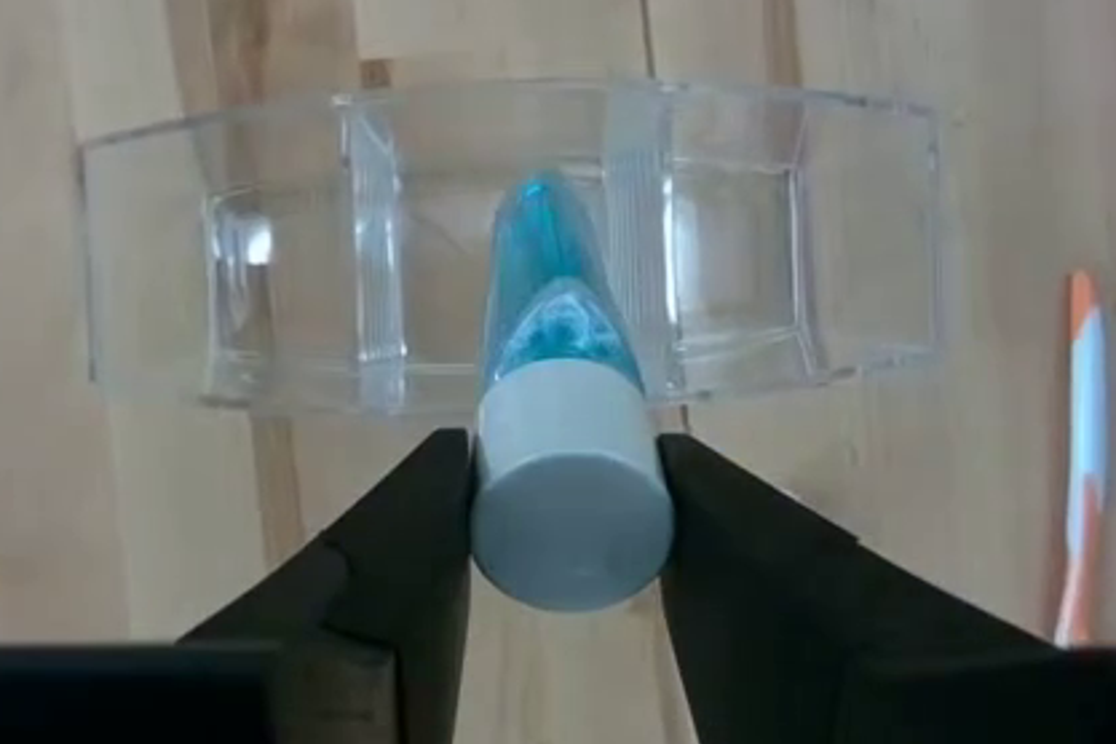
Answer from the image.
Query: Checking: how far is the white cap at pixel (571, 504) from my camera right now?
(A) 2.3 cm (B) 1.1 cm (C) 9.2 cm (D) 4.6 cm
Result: C
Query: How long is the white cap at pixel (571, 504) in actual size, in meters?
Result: 0.029 m
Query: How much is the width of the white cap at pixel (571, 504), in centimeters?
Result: 1.9 cm
